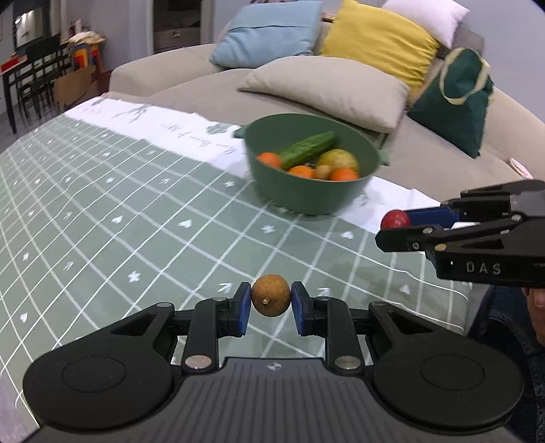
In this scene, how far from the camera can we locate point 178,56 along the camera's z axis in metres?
0.83

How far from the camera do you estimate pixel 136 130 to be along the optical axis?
49.1 cm

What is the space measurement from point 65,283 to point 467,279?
38.2cm

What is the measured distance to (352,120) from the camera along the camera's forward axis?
1.781 feet

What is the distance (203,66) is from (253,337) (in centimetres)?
104.4

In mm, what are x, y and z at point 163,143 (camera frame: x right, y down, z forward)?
(-220, -169, 454)

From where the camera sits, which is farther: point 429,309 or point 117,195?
point 117,195

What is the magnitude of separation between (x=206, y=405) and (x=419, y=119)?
862 mm

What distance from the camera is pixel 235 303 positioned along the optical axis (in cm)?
11.6

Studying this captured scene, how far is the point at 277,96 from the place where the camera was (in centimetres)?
64.4

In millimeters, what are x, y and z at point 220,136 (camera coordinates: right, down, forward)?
(-107, -183, 480)

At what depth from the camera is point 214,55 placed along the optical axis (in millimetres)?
892

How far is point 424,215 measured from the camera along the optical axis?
178 millimetres

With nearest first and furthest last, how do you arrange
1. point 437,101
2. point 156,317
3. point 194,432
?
point 194,432 → point 156,317 → point 437,101

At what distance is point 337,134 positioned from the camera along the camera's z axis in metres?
0.40

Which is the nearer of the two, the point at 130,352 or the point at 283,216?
the point at 130,352

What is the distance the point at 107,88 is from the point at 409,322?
2.60m

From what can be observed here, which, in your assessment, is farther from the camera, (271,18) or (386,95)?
(271,18)

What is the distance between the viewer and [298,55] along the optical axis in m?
0.82

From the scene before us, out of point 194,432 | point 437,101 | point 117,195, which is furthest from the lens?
point 437,101

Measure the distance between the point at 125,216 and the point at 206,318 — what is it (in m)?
0.29

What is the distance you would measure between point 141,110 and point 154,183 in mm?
366

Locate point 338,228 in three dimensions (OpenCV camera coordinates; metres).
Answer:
(0.088, 0.001, 0.338)
